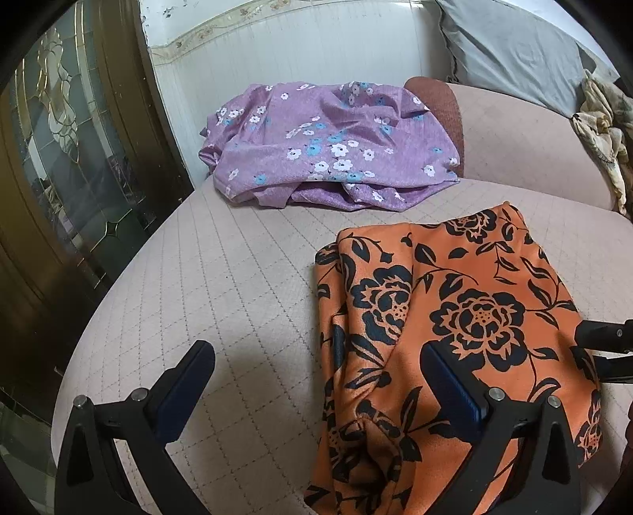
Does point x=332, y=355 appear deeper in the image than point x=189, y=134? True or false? false
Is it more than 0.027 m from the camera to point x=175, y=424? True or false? true
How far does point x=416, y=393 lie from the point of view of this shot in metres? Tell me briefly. That's 0.111 m.
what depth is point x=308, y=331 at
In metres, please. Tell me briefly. Around 0.212 m.
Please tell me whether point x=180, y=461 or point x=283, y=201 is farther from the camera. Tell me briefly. I'd go with point x=283, y=201.
